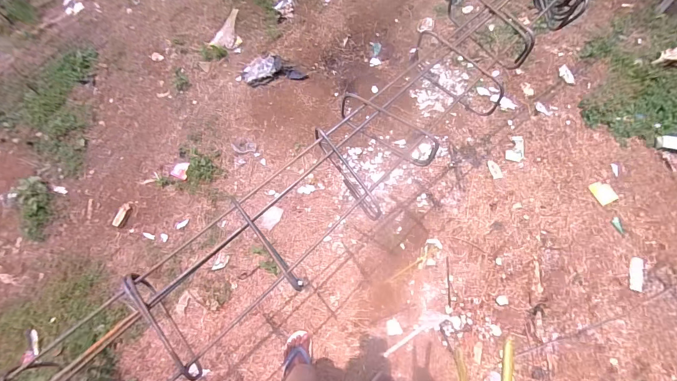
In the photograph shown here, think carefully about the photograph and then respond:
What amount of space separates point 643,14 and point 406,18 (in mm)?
1282

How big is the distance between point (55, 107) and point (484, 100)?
78.46 inches

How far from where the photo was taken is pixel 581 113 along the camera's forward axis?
151.3 cm

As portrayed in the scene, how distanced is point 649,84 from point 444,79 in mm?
1029

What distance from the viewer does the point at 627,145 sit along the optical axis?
1.46 m

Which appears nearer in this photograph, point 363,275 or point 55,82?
point 363,275

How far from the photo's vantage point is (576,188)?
4.525 ft

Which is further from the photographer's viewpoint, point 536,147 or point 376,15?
point 376,15

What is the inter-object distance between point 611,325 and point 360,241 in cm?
94.4

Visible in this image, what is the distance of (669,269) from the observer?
1.24 meters

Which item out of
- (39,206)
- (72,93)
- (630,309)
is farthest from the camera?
(72,93)

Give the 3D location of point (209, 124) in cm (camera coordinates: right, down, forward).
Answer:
(-58.7, -29.8, 151.8)

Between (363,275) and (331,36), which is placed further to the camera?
(331,36)

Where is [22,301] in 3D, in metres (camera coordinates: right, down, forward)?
(-1.258, 0.443, 1.329)

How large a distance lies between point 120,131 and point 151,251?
22.92 inches

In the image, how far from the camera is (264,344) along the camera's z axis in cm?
125.1

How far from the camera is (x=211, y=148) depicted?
1.48 metres

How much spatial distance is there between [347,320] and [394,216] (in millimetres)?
438

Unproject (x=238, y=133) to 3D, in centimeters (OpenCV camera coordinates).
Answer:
(-44.6, -25.6, 149.7)

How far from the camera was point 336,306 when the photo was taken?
4.176 feet

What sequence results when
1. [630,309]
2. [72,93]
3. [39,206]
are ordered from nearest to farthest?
[630,309]
[39,206]
[72,93]

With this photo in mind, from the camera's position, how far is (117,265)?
1369 mm

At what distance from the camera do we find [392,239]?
1.32 metres
